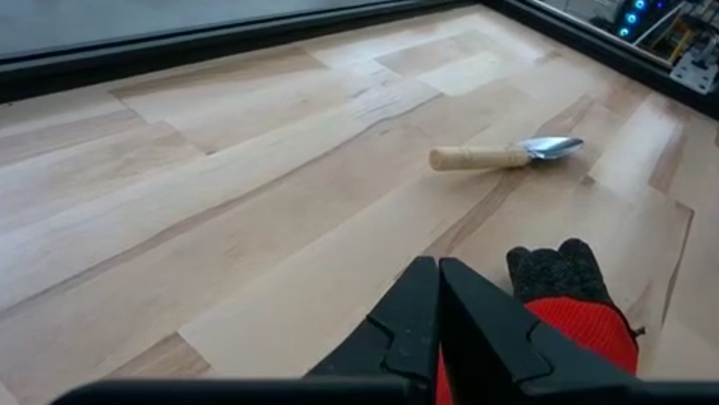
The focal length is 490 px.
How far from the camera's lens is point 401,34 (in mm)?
535

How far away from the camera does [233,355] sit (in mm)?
209

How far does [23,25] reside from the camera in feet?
6.889

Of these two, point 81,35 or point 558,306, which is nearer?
point 558,306

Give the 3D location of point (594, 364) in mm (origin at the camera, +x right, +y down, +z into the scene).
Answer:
(29, 20, 60)

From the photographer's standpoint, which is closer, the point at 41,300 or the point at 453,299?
the point at 453,299

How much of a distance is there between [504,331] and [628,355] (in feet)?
0.513

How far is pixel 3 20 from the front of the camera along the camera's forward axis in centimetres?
207.9

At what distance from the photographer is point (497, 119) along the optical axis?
43.3 cm

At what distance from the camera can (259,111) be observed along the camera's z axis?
1.151 feet

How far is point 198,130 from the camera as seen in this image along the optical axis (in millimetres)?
318

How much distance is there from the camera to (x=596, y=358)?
0.204ft

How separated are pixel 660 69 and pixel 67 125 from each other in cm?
68.2

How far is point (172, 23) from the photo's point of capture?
244.9cm

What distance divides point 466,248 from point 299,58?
0.235 meters

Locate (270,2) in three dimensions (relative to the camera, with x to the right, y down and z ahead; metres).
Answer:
(-0.530, -1.201, 2.966)

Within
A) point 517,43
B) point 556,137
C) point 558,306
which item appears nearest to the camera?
point 558,306

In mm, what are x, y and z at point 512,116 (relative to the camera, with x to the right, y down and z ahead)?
(142, -80, 445)

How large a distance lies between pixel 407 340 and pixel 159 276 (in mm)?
189

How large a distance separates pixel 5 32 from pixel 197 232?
7.542 feet

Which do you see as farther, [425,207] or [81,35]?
[81,35]

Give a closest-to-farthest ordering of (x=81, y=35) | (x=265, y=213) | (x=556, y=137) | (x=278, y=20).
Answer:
(x=265, y=213), (x=556, y=137), (x=278, y=20), (x=81, y=35)

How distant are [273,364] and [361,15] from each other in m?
0.407
